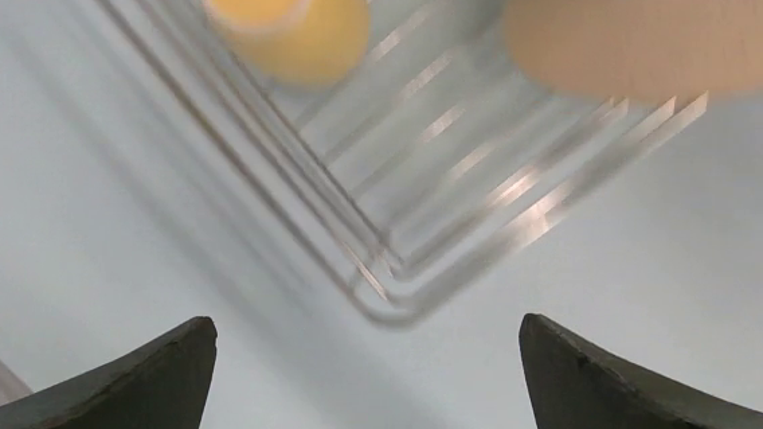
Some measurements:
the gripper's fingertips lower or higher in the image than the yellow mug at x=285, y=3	Lower.
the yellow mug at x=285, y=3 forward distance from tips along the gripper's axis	15.3 centimeters.
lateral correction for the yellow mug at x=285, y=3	Left.
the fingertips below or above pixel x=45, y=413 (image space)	Above.
